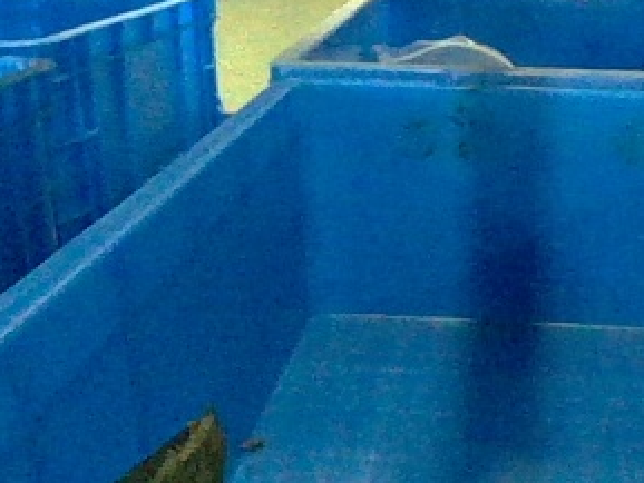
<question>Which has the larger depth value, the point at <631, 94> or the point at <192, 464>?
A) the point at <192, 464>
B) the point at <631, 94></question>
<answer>B</answer>
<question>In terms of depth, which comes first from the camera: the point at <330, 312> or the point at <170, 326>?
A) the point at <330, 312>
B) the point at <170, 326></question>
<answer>B</answer>
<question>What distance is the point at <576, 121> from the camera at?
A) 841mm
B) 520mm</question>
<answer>B</answer>
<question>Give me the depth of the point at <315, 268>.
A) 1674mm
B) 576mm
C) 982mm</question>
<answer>B</answer>
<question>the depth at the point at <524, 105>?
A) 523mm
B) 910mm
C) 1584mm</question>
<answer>A</answer>
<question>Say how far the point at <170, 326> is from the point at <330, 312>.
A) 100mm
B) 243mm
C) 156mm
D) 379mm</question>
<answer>B</answer>
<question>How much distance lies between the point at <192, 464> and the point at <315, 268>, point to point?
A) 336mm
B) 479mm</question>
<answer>B</answer>
